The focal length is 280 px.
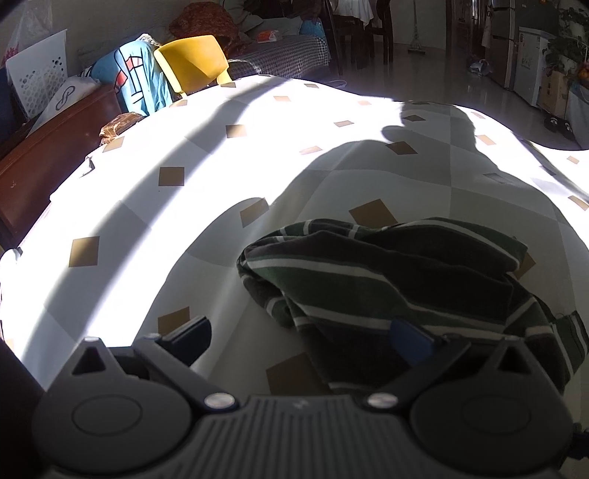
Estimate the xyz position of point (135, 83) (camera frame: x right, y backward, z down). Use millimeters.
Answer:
(-408, -542, -408)

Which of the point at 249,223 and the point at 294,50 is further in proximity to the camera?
the point at 294,50

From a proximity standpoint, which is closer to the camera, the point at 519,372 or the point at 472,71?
the point at 519,372

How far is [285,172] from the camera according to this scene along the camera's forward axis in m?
0.43

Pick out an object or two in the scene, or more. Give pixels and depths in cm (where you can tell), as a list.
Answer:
- blue patterned cloth [135,78]: 53.4 cm
- tablecloth [120,207]: 34.7 cm
- white perforated basket [37,75]
- yellow chair [192,62]: 65.4 cm

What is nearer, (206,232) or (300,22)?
(206,232)

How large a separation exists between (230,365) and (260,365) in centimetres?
3.2

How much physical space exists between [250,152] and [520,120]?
2.24 metres

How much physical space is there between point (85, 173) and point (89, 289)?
23.7 cm

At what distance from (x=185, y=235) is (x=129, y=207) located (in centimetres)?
10.0

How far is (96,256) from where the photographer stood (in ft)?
0.97

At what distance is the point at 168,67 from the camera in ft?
1.82

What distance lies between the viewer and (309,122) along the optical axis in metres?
0.58

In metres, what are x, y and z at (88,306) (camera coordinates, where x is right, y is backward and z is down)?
(-0.251, -0.260, 0.077)

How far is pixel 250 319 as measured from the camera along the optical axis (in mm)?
241

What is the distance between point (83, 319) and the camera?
25.0 cm

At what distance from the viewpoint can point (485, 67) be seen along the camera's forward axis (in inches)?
87.64

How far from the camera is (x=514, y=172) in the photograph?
36.8 centimetres
